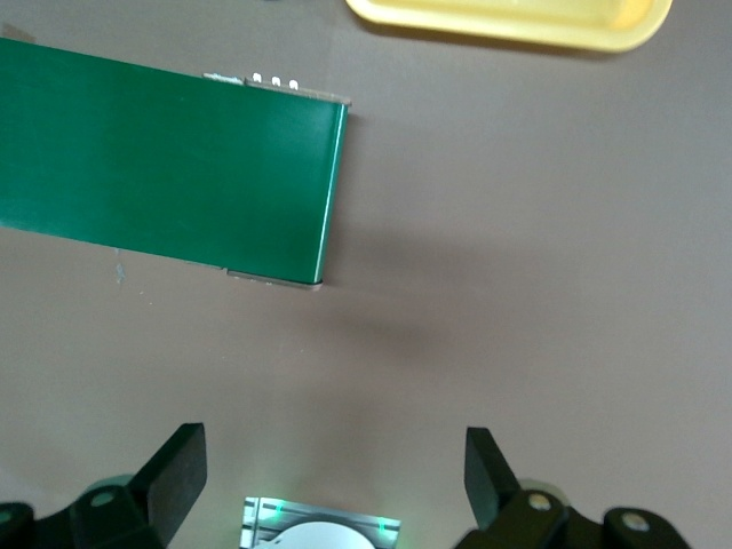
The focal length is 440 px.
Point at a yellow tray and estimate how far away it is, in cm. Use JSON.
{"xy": [606, 25], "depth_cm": 36.9}
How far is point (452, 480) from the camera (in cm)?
53.4
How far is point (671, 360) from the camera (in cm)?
47.3
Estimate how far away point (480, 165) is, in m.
0.416
